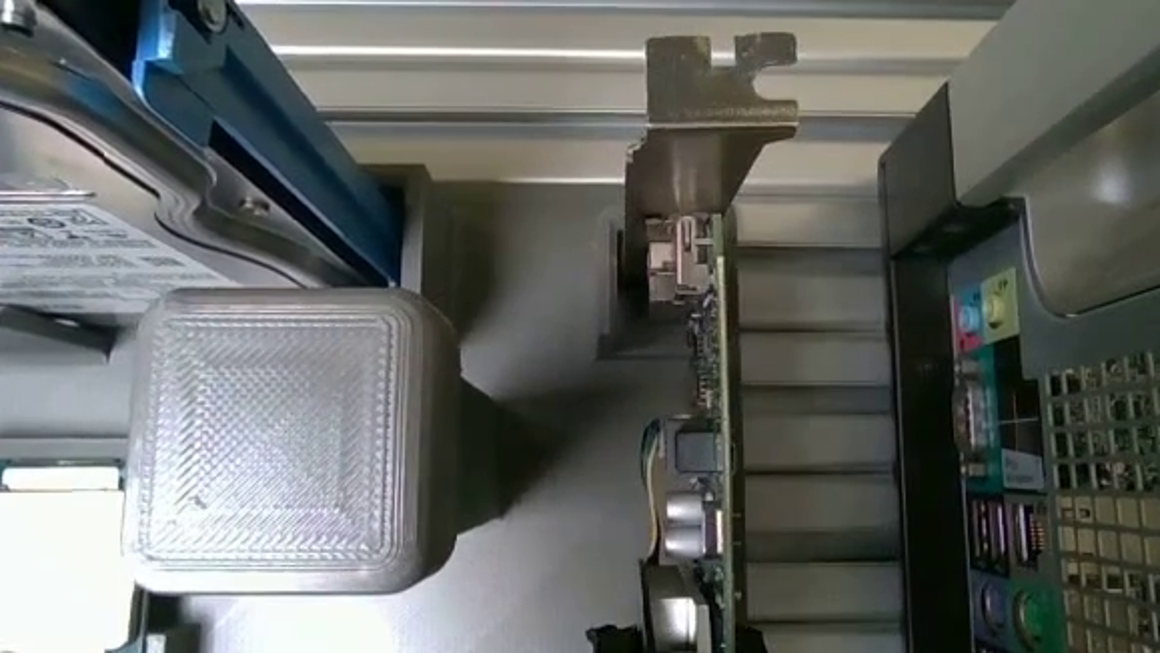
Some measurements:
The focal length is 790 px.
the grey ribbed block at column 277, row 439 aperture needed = 30 mm.
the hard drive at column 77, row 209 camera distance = 118 mm.
